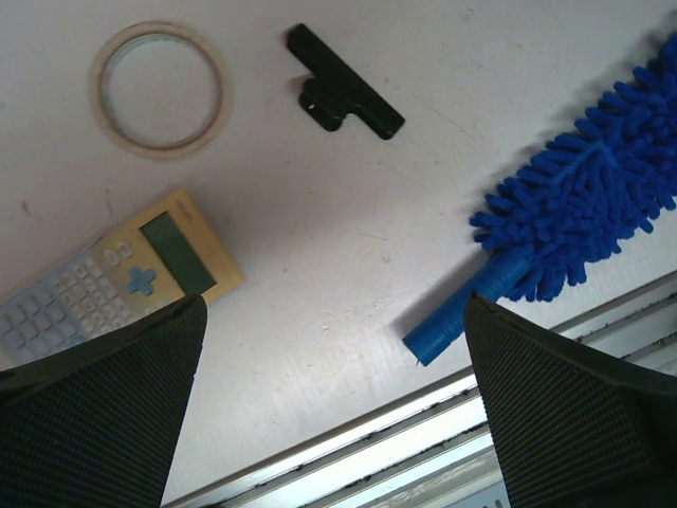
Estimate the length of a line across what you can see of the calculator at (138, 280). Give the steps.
Physical size ≈ 16.2 cm
Edges: (11, 360), (215, 232)
Apparent size = √((215 - 11)² + (360 - 232)²) = 241 px
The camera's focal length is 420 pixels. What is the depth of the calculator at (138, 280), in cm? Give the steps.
Distance from the camera = focal length × physical size / apparent size = 420 × 16.2 / 241 = 28.2 cm
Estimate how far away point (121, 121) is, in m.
0.286
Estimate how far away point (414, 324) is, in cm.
31.0
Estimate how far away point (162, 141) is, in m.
0.289
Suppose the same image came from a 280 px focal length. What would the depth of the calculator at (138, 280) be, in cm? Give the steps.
Distance from the camera = focal length × physical size / apparent size = 280 × 16.2 / 241 = 18.8 cm
